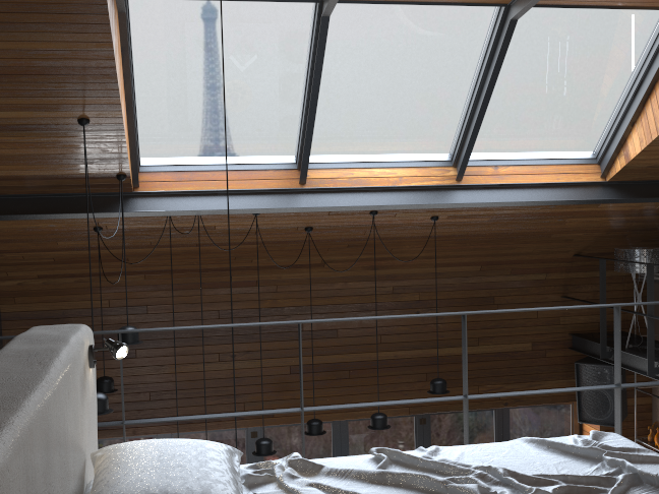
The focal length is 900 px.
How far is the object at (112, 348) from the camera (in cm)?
322.4
